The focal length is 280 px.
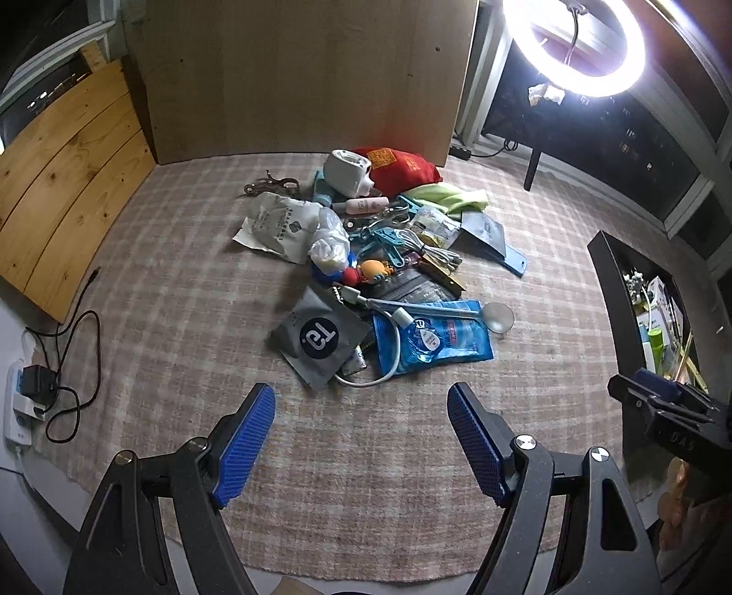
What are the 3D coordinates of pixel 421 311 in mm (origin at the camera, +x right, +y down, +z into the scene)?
(58, 2, 269)

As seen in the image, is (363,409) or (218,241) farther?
(218,241)

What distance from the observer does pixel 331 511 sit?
7.41 inches

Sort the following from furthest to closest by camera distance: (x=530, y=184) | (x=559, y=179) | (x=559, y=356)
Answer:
(x=559, y=179)
(x=530, y=184)
(x=559, y=356)

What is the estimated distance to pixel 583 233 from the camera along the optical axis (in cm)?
38.7

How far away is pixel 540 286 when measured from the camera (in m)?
0.314

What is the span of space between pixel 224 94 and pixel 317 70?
164mm

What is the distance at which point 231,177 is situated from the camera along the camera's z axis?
0.373 metres

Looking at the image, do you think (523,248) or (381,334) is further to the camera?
(523,248)

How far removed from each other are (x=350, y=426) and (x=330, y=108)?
1.432ft

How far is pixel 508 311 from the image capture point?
0.957ft

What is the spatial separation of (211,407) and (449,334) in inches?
9.32

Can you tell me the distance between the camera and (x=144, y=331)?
0.246m

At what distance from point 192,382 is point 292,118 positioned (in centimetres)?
40.8

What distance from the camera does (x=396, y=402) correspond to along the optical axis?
0.238m

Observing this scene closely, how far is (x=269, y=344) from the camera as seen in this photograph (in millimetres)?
254

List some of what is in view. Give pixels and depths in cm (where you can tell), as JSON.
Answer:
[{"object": "white power strip", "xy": [18, 412]}, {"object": "checked rug", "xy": [183, 256], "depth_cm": 29.6}, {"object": "blue refill pouch", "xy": [433, 337], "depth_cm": 25.9}, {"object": "handle", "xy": [499, 317], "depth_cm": 28.6}, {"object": "white paper bag", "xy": [277, 224], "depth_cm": 30.5}]

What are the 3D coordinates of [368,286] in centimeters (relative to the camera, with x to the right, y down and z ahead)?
(0.7, -2.3, 27.8)
